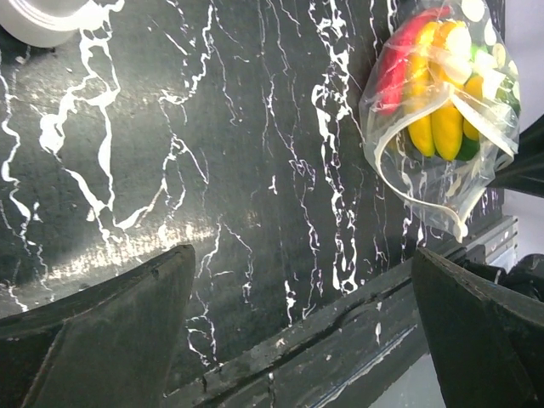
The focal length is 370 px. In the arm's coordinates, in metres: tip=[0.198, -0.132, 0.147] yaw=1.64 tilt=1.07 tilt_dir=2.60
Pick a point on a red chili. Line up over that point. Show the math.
Red chili: at (397, 48)
Going straight down, the gripper lands at: (155, 222)
Error right in the picture: about 0.240 m
Error up in the picture: about 0.163 m
Picture right, in the arm's axes = (cos(yaw), sin(yaw)) = (cos(1.64), sin(1.64)) = (-0.069, 0.998)
Picture up, in the arm's axes = (-sin(yaw), cos(yaw)) = (-0.998, -0.069)
Move = error right * picture right + error up * picture up = 0.240 * (-0.069, 0.998) + 0.163 * (-0.998, -0.069) = (-0.179, 0.228) m
New position = tip + move = (0.198, -0.132) + (-0.179, 0.228) = (0.019, 0.096) m
Distance to move = sqrt((-0.179)^2 + 0.228^2) = 0.290 m
Lined up before moving (within 0.02 m)? 0.290 >= 0.02, so no
